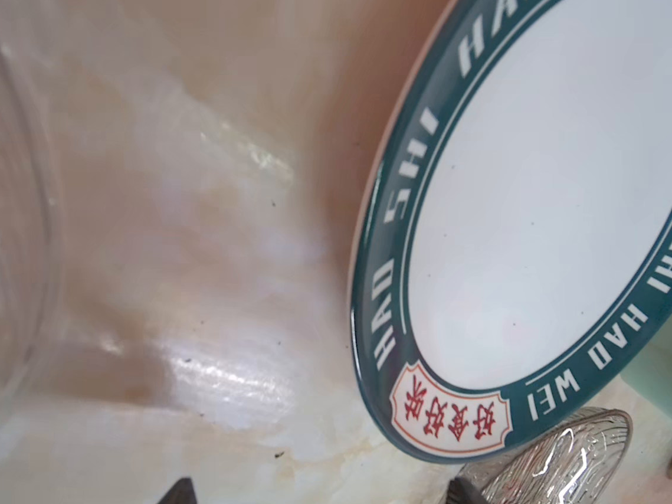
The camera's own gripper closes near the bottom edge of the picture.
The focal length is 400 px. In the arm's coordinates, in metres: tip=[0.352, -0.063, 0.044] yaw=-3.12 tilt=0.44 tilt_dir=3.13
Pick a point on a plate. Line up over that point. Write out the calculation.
Plate: at (582, 128)
Spot straight below the gripper: (271, 397)
Gap right in the image ~ 0.105 m
Gap up in the image ~ 0.069 m
Image right, in the arm's axes = (cos(yaw), sin(yaw)) = (cos(-3.12), sin(-3.12)) = (-1.000, -0.022)
Image up, in the arm's axes = (-sin(yaw), cos(yaw)) = (0.022, -1.000)
Move = gap right * image right + gap up * image up = 0.105 * (-1.000, -0.022) + 0.069 * (0.022, -1.000) = (-0.103, -0.071) m
Target = tip + move = (0.352, -0.063) + (-0.103, -0.071) = (0.249, -0.134) m
Length of the move = sqrt((-0.103)**2 + (-0.071)**2) = 0.125 m
Lined up already (within 0.02 m)? 0.125 >= 0.02, so no
